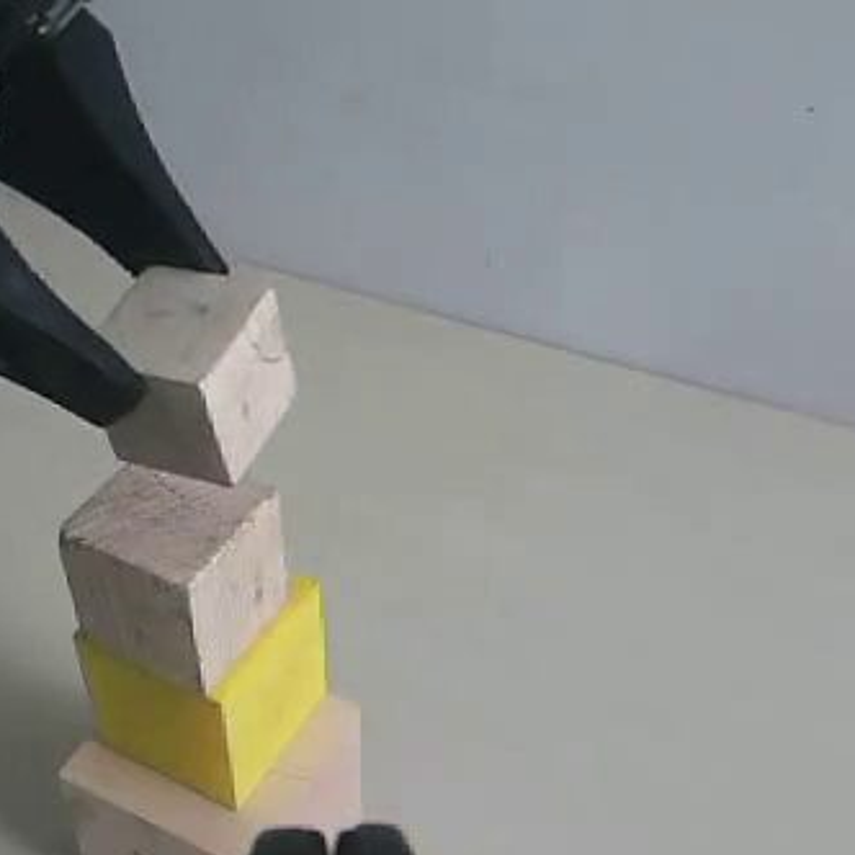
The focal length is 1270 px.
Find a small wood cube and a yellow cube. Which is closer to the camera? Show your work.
Small wood cube: pixel (202, 336), depth ≈ 31.4 cm
Yellow cube: pixel (220, 740), depth ≈ 41.0 cm
Comparison: 31.4 < 41.0
Answer: small wood cube
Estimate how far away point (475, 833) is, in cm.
52.2
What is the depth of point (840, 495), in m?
0.652
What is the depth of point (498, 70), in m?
0.665
